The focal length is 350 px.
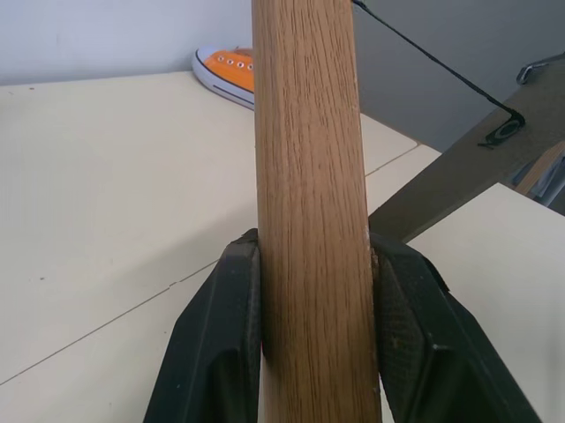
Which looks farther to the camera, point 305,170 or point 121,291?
point 121,291

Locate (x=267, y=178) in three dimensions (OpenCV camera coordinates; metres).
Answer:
(-0.004, -0.009, 0.088)

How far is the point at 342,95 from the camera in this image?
0.092m

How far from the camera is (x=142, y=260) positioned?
0.870 feet

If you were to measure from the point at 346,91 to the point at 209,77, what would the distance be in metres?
0.520

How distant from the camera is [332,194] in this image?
0.272 ft

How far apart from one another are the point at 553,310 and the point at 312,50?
38.5cm

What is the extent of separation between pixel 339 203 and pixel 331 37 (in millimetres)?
48

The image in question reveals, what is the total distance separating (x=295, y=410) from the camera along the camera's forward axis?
0.244ft

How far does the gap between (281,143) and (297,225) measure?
0.021 metres

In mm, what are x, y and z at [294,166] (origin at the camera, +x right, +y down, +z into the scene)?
(3, -11, 84)

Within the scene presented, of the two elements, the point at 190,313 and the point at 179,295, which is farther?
the point at 179,295

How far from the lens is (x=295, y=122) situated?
8.7cm

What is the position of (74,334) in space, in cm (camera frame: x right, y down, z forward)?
(-12.8, 7.5, 21.1)

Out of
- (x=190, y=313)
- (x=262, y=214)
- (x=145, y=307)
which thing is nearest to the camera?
(x=190, y=313)

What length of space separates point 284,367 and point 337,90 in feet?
0.230

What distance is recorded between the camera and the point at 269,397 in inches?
3.16

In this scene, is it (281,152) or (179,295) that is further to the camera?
(179,295)

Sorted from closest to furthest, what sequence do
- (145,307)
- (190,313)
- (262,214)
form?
(190,313) → (262,214) → (145,307)

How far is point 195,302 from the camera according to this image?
0.223 ft

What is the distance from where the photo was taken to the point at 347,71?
0.310ft

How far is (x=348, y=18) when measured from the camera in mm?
97

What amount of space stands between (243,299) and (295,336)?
0.054 ft
